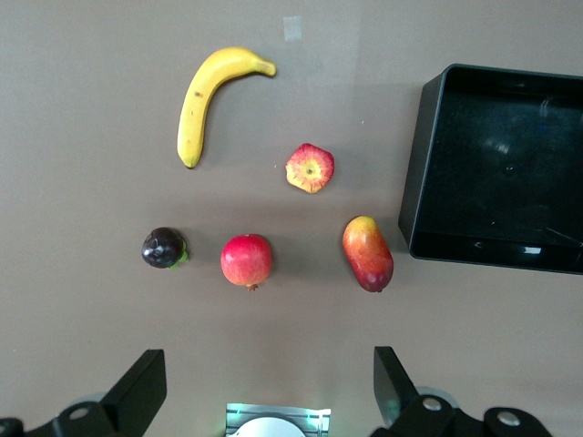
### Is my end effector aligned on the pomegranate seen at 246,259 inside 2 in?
Nope.

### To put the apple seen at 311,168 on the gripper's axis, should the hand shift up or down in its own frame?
In the gripper's frame, the vertical direction toward the apple seen at 311,168 is up.

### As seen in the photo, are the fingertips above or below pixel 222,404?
The fingertips appear above pixel 222,404 in the photo.

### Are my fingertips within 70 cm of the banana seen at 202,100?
Yep.

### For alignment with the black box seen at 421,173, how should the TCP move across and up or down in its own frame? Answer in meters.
You'd move 0.174 m to the right and 0.100 m up.

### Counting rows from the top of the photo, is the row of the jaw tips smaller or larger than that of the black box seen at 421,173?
The row number is larger for the jaw tips.

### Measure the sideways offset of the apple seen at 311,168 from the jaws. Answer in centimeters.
Maybe 3.2 cm to the right.

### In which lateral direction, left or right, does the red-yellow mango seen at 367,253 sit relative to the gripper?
Right, that's it.

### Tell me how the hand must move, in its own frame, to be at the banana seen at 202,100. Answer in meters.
The fingertips will meet the banana seen at 202,100 after a gripper-frame move of 0.115 m to the left, 0.200 m up and 0.333 m forward.

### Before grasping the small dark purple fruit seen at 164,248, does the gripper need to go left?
Yep.

